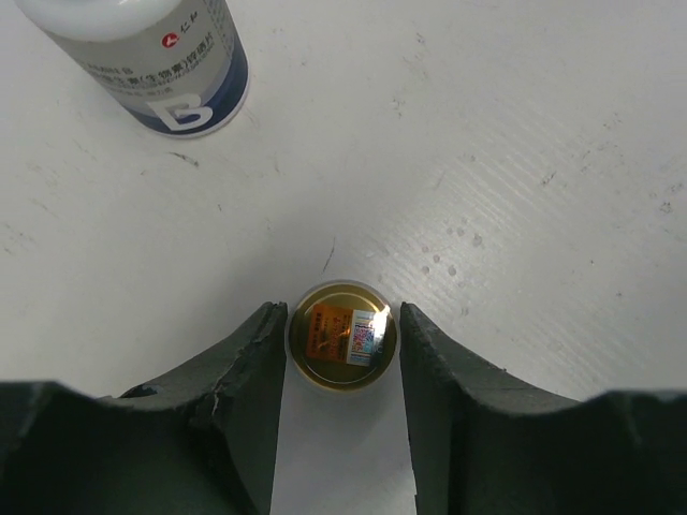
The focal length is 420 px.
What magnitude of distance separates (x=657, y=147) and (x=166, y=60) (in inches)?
7.00

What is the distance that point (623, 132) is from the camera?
163mm

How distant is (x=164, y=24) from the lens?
0.346ft

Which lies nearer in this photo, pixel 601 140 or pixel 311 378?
pixel 311 378

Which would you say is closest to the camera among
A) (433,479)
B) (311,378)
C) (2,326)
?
(433,479)

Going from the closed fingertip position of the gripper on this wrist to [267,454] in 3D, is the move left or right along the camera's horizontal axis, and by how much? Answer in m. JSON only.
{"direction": "left", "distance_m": 0.020}

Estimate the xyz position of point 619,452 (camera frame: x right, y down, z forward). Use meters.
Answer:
(0.023, 0.016, 0.034)

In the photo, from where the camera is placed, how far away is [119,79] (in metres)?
0.119

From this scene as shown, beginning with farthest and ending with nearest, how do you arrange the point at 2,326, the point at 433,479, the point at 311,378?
the point at 2,326 → the point at 311,378 → the point at 433,479

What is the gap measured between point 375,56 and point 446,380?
13.5 cm

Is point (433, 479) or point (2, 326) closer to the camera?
point (433, 479)

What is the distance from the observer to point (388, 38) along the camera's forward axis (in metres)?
0.167

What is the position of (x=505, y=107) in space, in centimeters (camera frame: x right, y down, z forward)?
(6.3, -6.0, 16.4)

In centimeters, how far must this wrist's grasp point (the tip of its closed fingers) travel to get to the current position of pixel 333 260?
2.1

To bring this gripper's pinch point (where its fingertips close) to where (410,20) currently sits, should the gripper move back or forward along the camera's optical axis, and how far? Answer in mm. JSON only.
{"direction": "forward", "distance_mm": 19}

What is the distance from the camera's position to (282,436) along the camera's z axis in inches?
5.90

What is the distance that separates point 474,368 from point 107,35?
0.379 ft

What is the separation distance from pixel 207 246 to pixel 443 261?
88 millimetres

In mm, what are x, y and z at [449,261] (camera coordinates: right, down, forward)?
(39, 0, 157)

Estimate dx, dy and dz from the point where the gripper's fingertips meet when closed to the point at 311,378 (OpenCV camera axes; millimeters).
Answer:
(-10, 18, -20)

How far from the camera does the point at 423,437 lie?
102 millimetres

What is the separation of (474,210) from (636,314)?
0.232 feet

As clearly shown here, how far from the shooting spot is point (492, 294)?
0.155 metres

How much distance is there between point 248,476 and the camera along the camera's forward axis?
8.9 centimetres

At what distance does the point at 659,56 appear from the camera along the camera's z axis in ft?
0.545

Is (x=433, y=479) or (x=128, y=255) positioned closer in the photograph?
(x=433, y=479)

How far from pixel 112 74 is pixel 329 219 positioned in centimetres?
8.1
